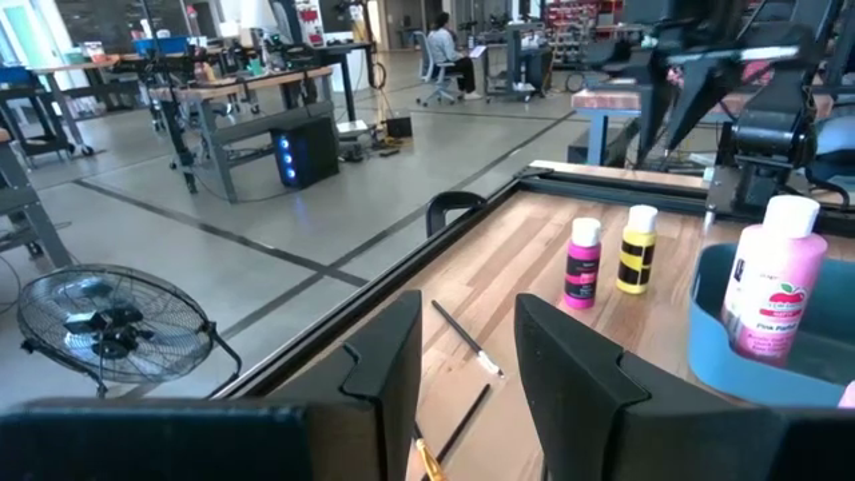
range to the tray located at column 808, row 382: 30.5 cm
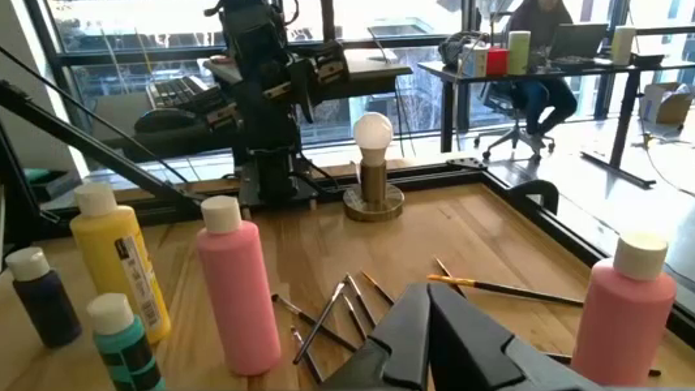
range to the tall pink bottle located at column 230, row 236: 32.4 cm
